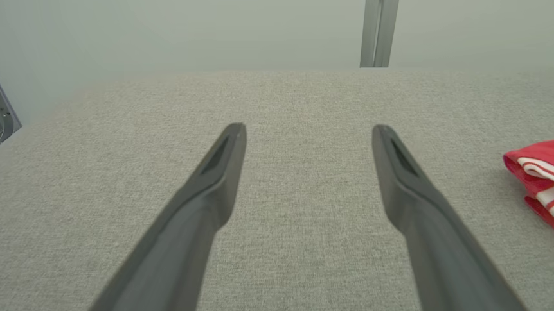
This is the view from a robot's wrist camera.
Q1. Give the depth of the surface at [384, 274] relative to the camera. Tell me briefly.
A1. It's roughly 0.207 m from the lens.

Q2. Find the distance between the surface at [389, 85] and the camera. Tell me briefly.
A2. 0.400 m or so.

Q3. Estimate depth: the surface at [142, 86]. Tell me briefly.
A3. It's roughly 0.458 m from the lens.

Q4. Roughly how far is the surface at [389, 85] from the surface at [445, 134] in the actual scene? Tell me briefly.
A4. Close to 0.123 m.

Q5. depth from camera for the surface at [306, 229]
Tell me briefly.
A5. Somewhere near 0.235 m.

Q6. How far does the surface at [445, 134] lie from the point of view of this shot? Tell me briefly.
A6. 0.303 m, roughly.

